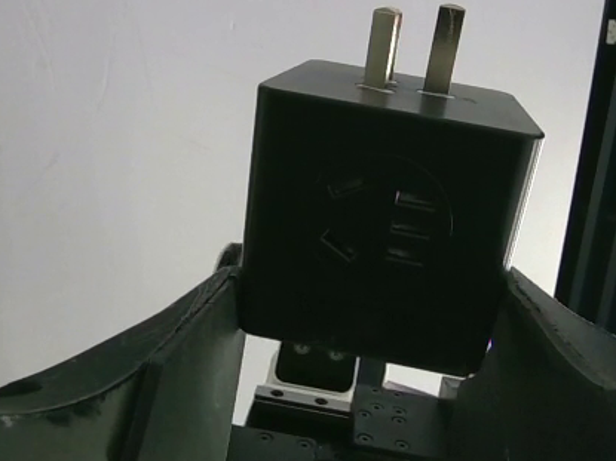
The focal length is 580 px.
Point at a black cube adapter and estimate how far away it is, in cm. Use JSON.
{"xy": [389, 183], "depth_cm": 12.1}
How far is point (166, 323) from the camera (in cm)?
10.2
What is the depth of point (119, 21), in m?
0.572
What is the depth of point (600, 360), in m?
0.083
